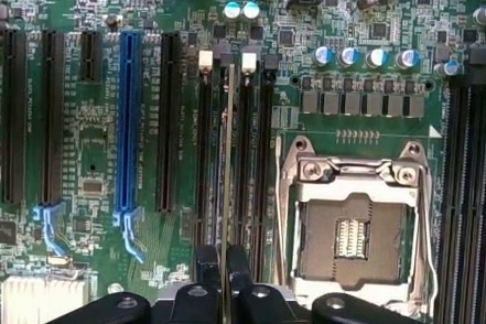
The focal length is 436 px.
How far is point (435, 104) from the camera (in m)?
0.216
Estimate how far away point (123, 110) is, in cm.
21.8
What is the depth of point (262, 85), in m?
0.216
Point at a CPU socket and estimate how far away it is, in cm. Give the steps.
Pixel: (352, 236)
Edge pixels: (280, 221), (429, 229)
Span in pixels = √((429 − 280)² + (229 − 221)²) = 149 px
Real span ≈ 7.5 cm
Distance from the camera = focal length × real span / span in pixels = 436 × 7.5 / 149 = 21.9 cm
